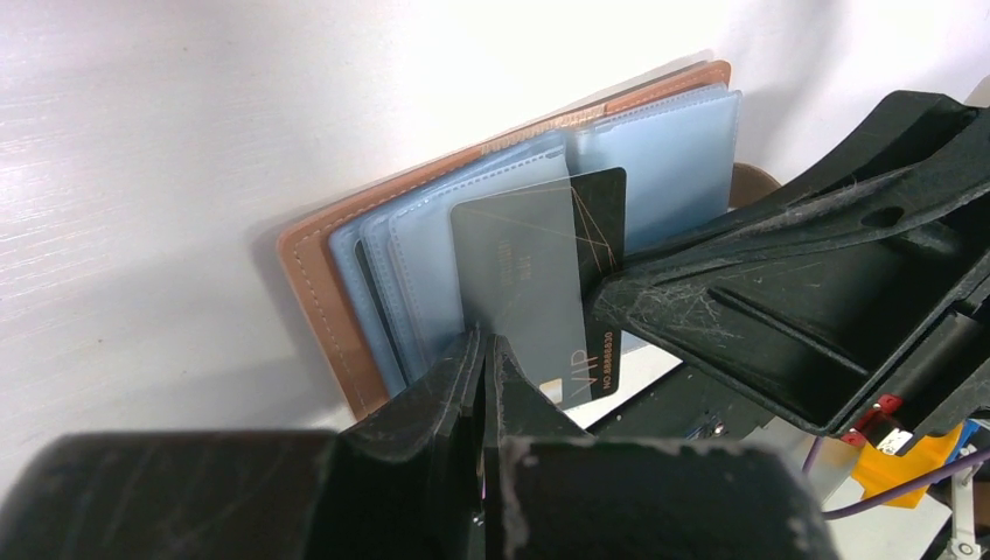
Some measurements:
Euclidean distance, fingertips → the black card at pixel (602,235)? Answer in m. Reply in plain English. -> The black card at pixel (602,235) is located 0.048 metres from the end effector's fingertips.
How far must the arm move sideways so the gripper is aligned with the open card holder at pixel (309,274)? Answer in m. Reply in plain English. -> The arm's lateral step to align the jaws with the open card holder at pixel (309,274) is 0.041 metres to the left.
